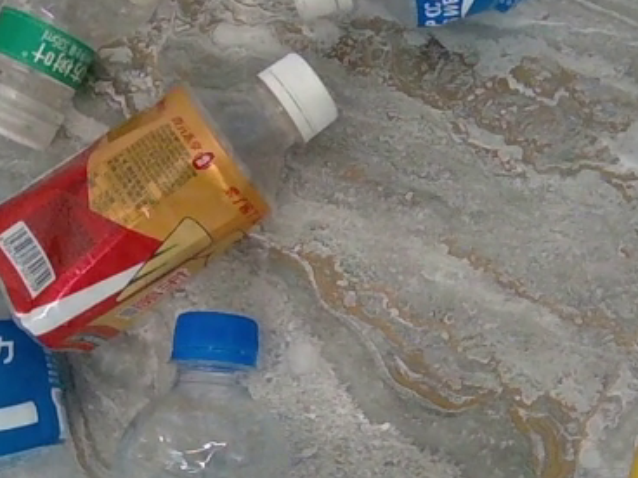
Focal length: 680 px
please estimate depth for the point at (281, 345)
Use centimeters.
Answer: 26.1 cm
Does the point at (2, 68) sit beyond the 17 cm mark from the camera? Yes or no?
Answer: Yes
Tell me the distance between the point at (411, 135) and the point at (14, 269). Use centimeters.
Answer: 15.6 cm
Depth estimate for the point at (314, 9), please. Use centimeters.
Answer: 25.1 cm
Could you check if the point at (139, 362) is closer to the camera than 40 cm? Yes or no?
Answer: Yes
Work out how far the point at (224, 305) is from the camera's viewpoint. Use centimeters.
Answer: 26.7 cm
